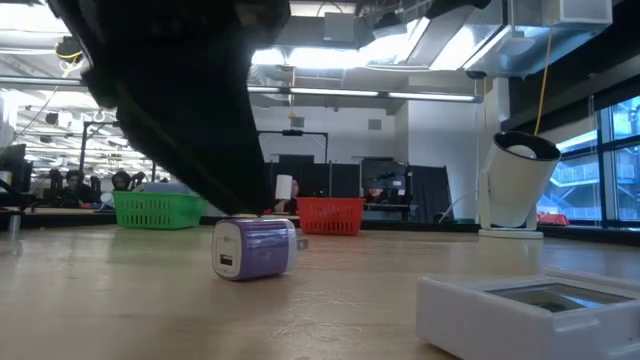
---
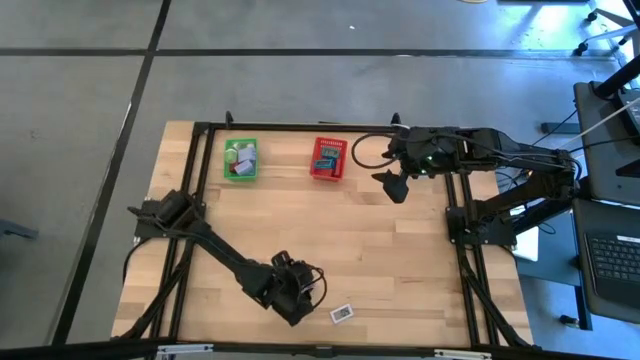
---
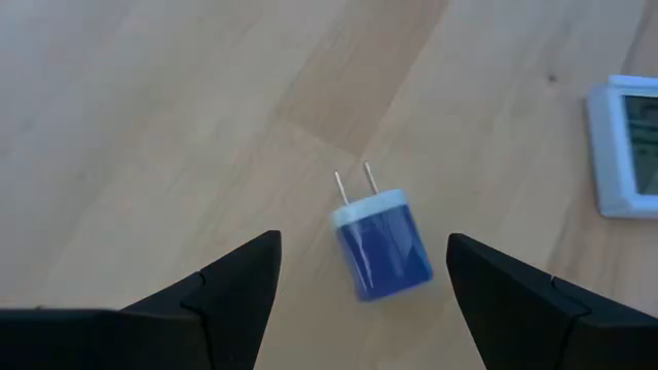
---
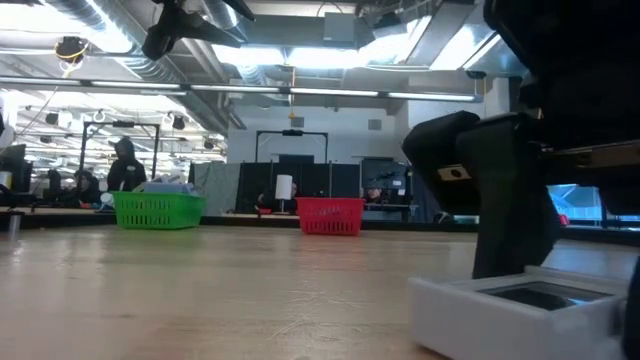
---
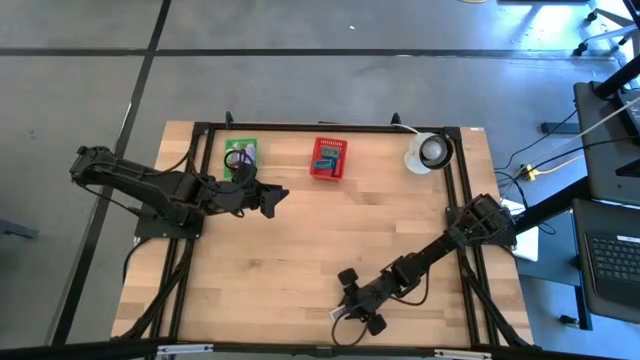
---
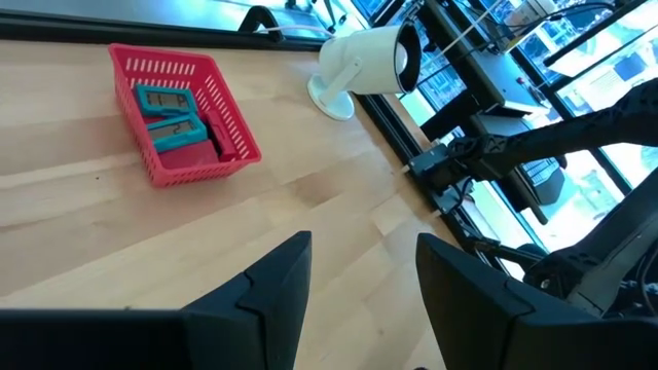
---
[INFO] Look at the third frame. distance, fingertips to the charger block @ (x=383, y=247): 0.5 in.
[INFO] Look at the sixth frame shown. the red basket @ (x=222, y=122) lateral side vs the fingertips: Left.
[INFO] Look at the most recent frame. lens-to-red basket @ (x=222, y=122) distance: 15.7 in.
